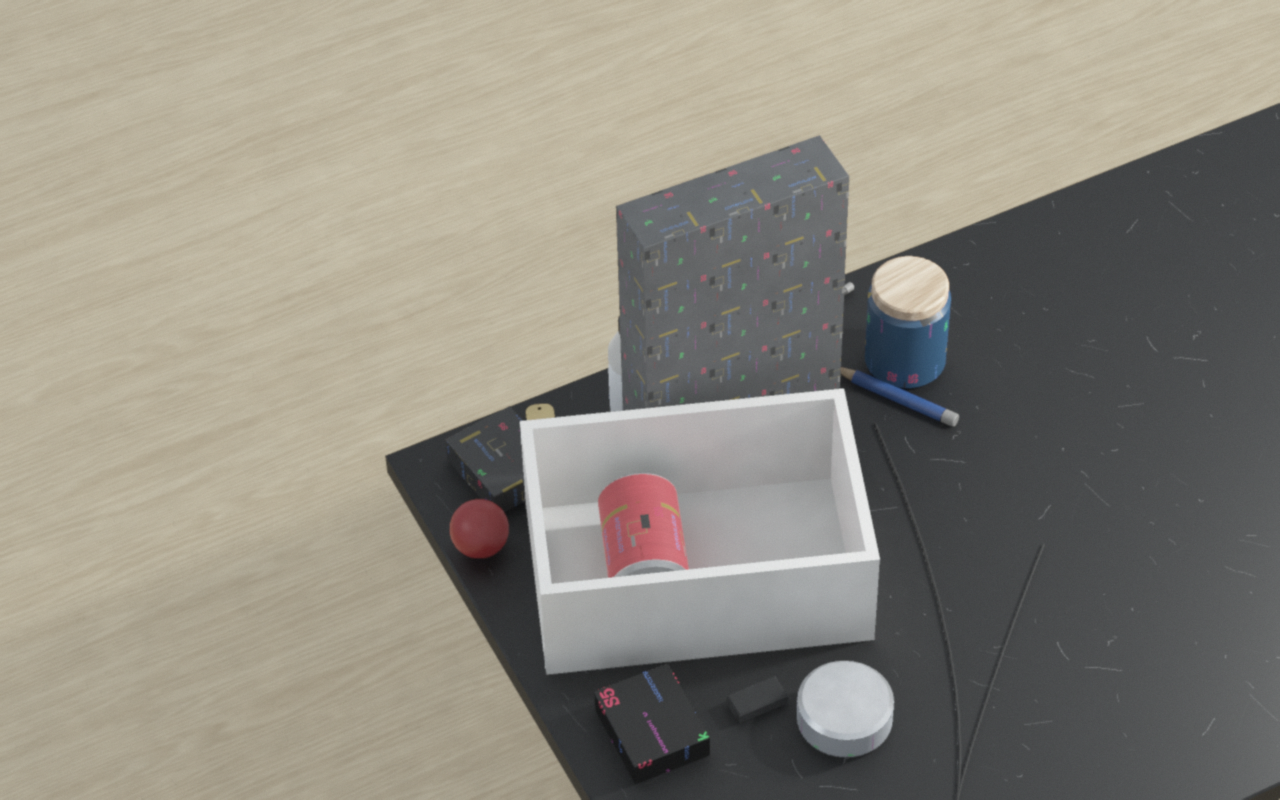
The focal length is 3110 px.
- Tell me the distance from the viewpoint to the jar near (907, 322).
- About 2.95 m.
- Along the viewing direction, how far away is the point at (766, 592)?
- About 2.76 m.
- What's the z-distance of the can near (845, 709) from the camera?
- About 2.74 m.
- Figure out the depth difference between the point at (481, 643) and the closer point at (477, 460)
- About 0.82 m.
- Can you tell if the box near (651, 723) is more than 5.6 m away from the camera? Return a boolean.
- False
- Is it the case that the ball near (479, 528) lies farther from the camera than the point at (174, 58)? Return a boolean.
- False
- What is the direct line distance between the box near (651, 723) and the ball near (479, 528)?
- About 0.26 m.
